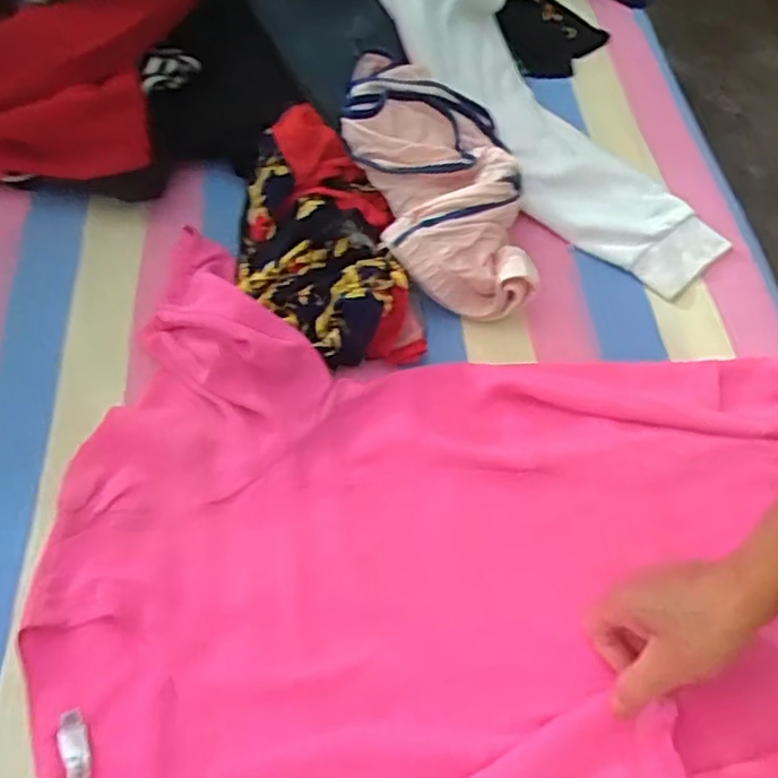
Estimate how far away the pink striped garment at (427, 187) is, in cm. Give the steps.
Edge pixels: (381, 54), (484, 320)
Actual size ≈ 24.7 cm
Size in the image = √((484 − 381)² + (320 − 54)²) = 285 px
Focal length ≈ 690 px
Distance = focal length × actual size ÷ size in the image = 690 × 24.7 ÷ 285 = 59.8 cm
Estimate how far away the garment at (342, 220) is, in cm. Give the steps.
Edge pixels: (287, 110), (357, 365)
Actual size ≈ 22.2 cm
Size in the image = √((357 − 287)² + (365 − 110)²) = 264 px
Distance = focal length × actual size ÷ size in the image = 690 × 22.2 ÷ 264 = 58.0 cm
